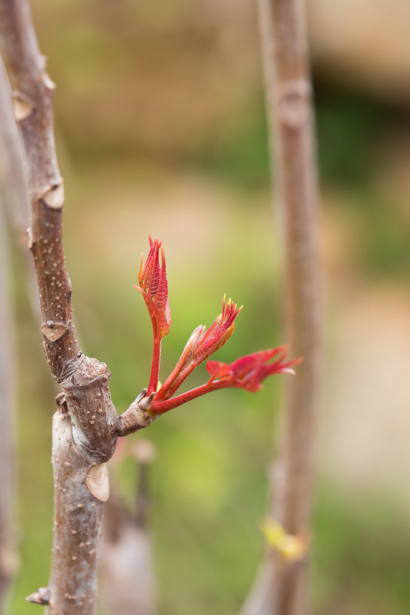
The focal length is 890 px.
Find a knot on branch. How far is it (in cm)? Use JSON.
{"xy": [91, 409], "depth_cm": 21.7}
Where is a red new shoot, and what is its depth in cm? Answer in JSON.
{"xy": [199, 345], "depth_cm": 21.7}
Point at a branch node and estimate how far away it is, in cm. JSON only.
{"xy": [136, 415], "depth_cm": 22.0}
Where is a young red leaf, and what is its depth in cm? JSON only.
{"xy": [156, 290], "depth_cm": 21.2}
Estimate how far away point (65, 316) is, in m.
0.21
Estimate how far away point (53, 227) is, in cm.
20.2
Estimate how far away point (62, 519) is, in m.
0.23
